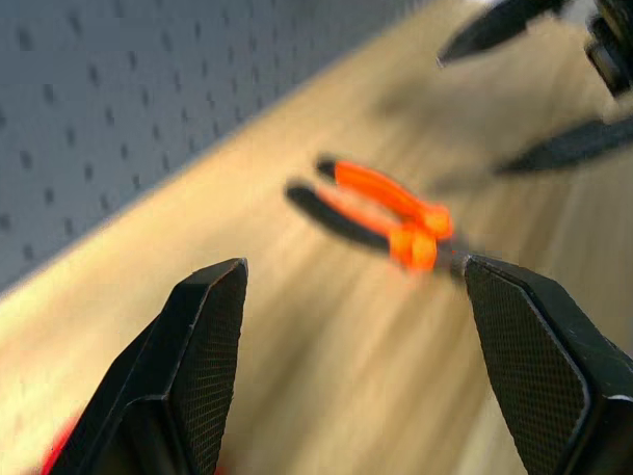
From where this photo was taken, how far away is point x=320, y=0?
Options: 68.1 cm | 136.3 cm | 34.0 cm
34.0 cm
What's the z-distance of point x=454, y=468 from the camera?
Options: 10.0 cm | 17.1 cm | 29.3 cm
17.1 cm
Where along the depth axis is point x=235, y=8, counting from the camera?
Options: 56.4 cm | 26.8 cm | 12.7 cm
26.8 cm
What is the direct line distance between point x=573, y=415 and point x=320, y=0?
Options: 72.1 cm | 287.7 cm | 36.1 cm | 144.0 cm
36.1 cm
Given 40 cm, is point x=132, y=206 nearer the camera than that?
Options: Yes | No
Yes
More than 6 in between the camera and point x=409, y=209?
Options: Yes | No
Yes
